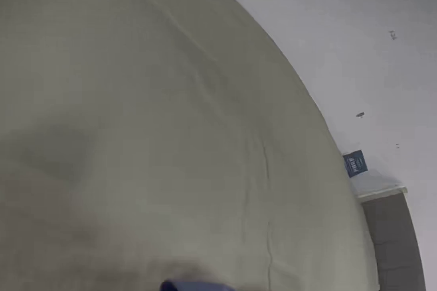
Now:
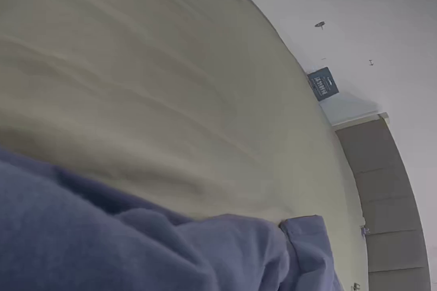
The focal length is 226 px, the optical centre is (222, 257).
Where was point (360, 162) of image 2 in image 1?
[381, 232]
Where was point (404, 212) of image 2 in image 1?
[413, 278]
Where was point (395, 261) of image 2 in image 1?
out of view
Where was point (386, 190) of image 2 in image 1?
[400, 258]
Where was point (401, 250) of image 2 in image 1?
out of view
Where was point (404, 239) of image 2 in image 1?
out of view
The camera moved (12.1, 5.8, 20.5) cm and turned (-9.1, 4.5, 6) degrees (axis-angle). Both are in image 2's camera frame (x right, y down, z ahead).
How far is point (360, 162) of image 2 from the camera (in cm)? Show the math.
In image 1: (381, 232)
Lens distortion: too large to triangulate
Depth by eye ≈ 91.3 cm
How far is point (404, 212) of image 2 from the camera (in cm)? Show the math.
In image 1: (413, 278)
Lens distortion: too large to triangulate
Depth by eye ≈ 77.4 cm
